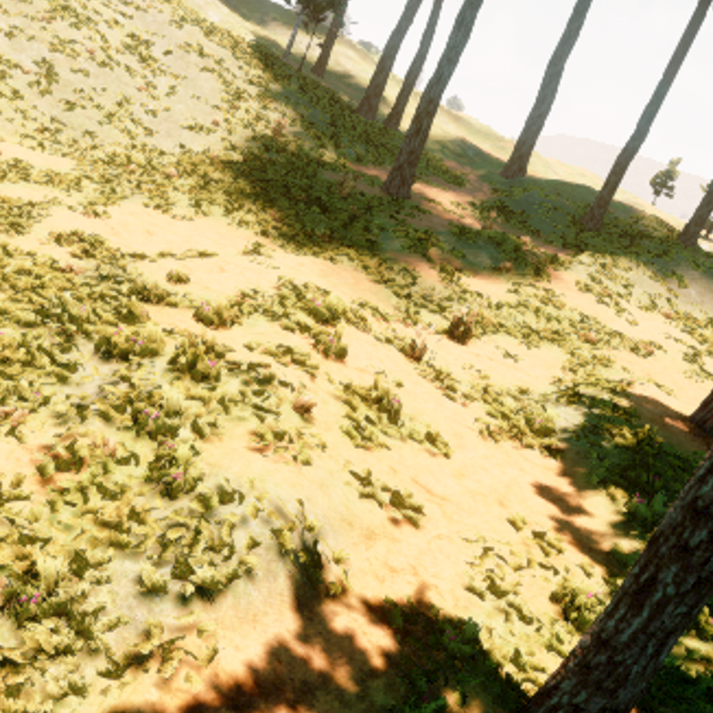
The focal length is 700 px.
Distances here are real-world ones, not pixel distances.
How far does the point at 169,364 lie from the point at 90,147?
664 inches

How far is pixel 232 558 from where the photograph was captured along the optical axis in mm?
6657

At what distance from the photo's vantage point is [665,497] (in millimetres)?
10918

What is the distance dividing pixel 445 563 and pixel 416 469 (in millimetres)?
1990

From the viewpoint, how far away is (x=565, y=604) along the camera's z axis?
8502 millimetres

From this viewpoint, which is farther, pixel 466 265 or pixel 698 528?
pixel 466 265

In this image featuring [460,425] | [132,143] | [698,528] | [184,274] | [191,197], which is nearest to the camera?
[698,528]

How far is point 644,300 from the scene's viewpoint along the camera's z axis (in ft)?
81.9

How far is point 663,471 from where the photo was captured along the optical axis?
1257 centimetres

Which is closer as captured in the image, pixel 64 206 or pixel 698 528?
pixel 698 528

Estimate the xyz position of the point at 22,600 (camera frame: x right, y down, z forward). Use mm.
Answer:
(-2902, 2117, 5669)

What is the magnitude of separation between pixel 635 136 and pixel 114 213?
74.7 ft

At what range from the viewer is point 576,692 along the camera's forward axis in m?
6.12

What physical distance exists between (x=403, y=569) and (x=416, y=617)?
824 mm

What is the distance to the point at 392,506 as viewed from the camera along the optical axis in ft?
30.1

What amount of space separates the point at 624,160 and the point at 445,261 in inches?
545

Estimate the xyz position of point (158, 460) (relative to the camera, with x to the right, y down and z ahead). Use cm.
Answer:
(-231, 122, 787)

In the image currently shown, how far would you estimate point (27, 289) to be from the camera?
1171 centimetres

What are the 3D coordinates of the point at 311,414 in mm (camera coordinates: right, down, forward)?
(-681, 868, 10124)

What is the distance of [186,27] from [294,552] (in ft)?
97.6

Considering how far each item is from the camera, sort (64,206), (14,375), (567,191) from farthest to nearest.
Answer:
(567,191), (64,206), (14,375)

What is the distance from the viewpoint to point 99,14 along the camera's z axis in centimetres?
2880

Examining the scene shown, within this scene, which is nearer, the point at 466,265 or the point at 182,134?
the point at 466,265
